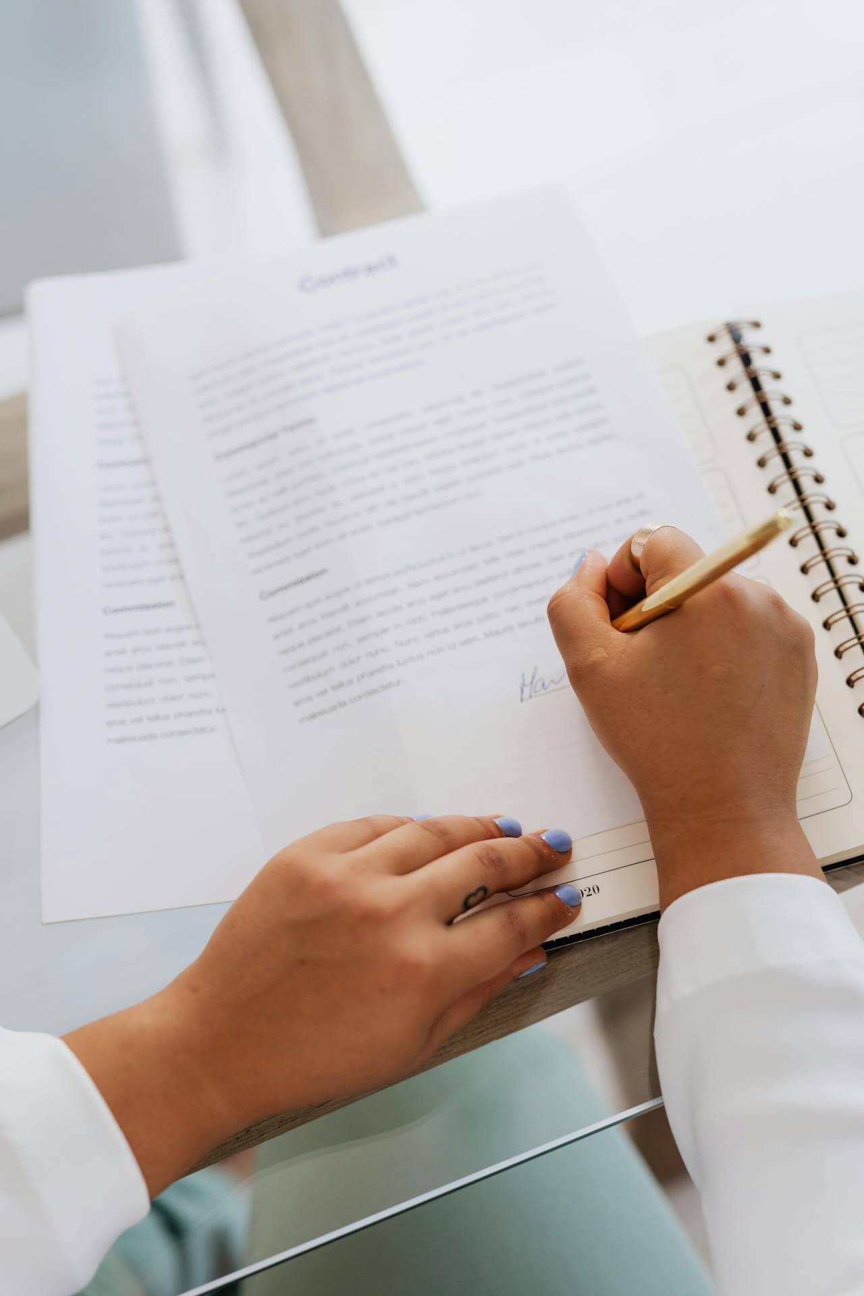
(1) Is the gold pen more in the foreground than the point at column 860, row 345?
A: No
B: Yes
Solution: B: Yes
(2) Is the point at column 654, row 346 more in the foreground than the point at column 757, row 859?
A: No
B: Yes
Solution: A: No
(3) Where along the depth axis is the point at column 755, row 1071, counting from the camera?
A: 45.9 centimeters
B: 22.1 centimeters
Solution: A: 45.9 centimeters
